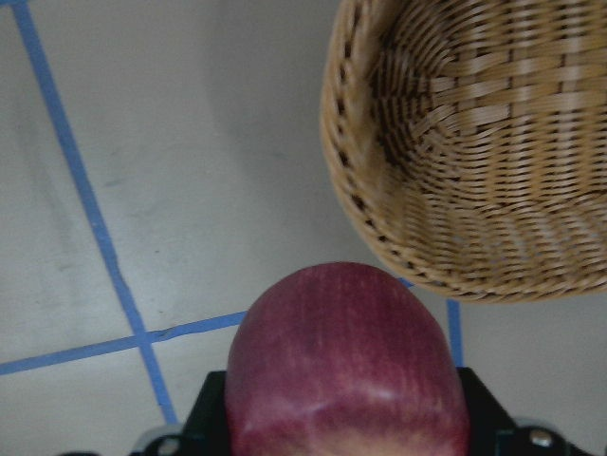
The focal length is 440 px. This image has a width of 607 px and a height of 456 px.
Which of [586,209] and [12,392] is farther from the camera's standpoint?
[12,392]

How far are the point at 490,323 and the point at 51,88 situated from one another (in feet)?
1.145

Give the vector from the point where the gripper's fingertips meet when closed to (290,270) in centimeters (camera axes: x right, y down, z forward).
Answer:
(-2.2, -2.8, 15.9)

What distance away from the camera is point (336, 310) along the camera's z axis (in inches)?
4.93

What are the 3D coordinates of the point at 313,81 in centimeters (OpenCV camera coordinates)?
(0.5, -9.2, 27.5)

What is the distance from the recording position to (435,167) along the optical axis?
291 millimetres

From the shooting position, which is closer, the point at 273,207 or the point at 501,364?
the point at 273,207

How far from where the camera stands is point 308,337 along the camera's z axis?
4.69 inches

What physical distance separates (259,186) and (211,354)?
138 millimetres

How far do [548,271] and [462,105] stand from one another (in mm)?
116

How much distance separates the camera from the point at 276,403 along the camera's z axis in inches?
4.40

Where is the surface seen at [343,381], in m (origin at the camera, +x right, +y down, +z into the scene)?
(0.010, 0.038, 0.110)

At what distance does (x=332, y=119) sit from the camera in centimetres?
21.8

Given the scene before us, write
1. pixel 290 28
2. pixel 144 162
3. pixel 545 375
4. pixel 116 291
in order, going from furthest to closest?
pixel 545 375 > pixel 116 291 > pixel 144 162 > pixel 290 28

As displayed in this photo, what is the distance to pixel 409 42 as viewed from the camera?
0.266m

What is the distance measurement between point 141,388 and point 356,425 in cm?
28.7

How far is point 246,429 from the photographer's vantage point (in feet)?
0.376

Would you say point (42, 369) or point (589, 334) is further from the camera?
point (589, 334)

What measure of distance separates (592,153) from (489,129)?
0.077m

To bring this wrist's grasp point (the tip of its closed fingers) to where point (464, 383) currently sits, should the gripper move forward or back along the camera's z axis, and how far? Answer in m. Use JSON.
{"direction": "back", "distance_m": 0.024}

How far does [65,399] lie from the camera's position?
0.343 meters

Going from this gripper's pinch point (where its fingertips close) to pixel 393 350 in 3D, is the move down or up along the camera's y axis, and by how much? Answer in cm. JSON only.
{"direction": "up", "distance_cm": 2.6}

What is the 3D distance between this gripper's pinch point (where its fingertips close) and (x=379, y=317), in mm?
49

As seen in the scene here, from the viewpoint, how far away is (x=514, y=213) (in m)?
0.296

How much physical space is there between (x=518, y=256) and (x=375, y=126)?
0.121 metres

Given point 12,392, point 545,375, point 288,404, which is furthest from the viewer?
point 545,375

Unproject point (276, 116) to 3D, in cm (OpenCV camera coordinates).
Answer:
(-1.8, -7.2, 28.1)
